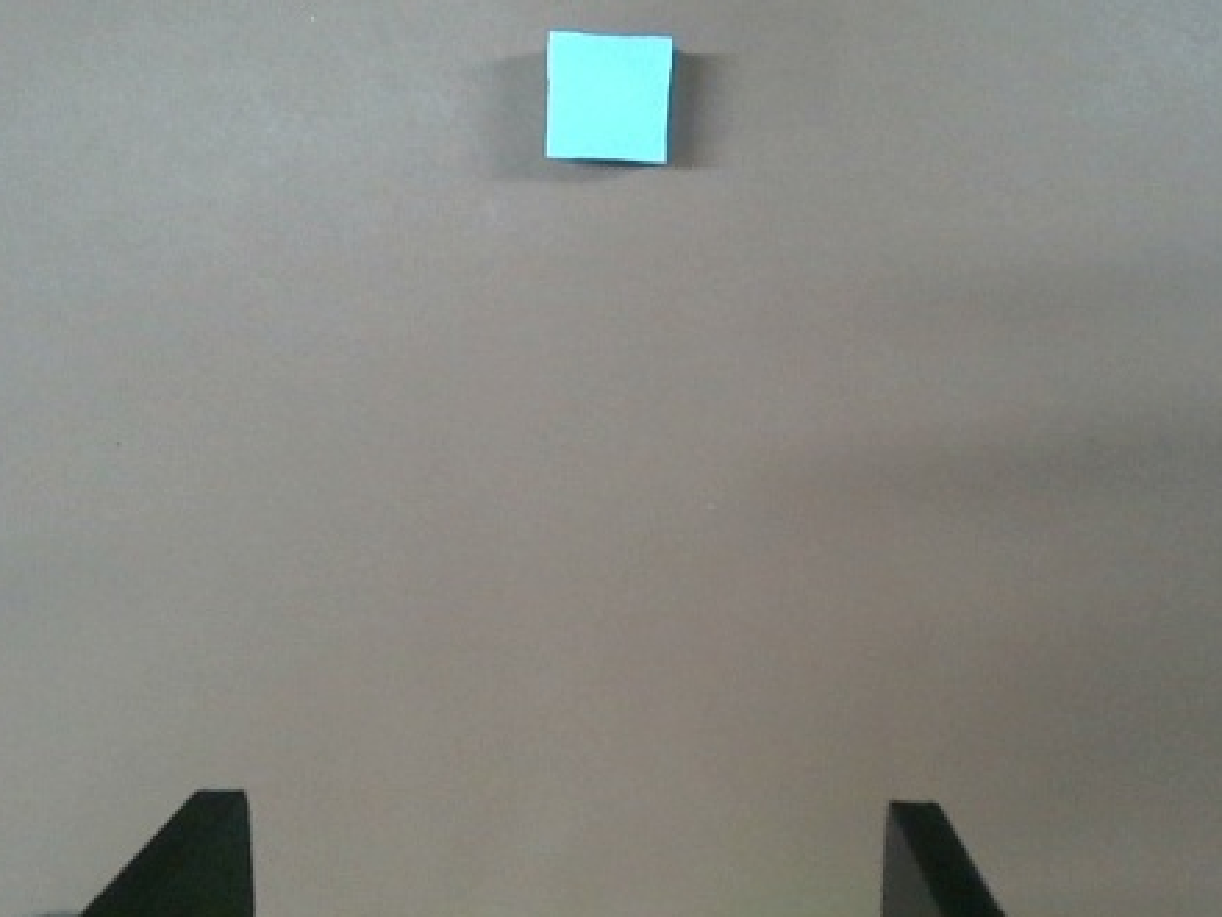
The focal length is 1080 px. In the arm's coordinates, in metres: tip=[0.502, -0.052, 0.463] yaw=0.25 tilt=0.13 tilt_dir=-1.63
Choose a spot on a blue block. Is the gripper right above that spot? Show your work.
Blue block: pixel (606, 81)
Where the gripper would land: (649, 395)
Error right in the image ≈ -0.018 m
Error up in the image ≈ 0.167 m
Image right, in the arm's axes = (cos(yaw), sin(yaw)) = (cos(0.25), sin(0.25)) = (0.969, 0.247)
Image up, in the arm's axes = (-sin(yaw), cos(yaw)) = (-0.247, 0.969)
Move = error right × image right + error up × image up = -0.018 × (0.969, 0.247) + 0.167 × (-0.247, 0.969) = (-0.059, 0.157) m
New position = tip + move = (0.502, -0.052) + (-0.059, 0.157) = (0.443, 0.105) m
Distance to move = √((-0.059)² + 0.157²) = 0.168 m
Lined up (within 0.02 m)? 0.168 ≥ 0.02, so no
